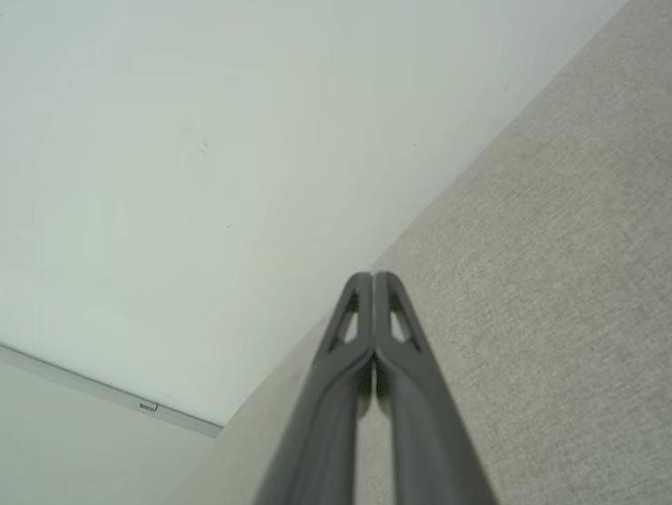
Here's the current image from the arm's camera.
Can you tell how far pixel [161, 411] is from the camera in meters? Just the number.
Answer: 1.051
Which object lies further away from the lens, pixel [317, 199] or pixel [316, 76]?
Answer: pixel [317, 199]
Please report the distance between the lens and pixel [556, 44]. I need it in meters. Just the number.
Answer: 0.515
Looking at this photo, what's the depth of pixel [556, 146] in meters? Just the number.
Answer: 0.306
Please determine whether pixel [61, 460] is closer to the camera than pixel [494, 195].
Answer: No.
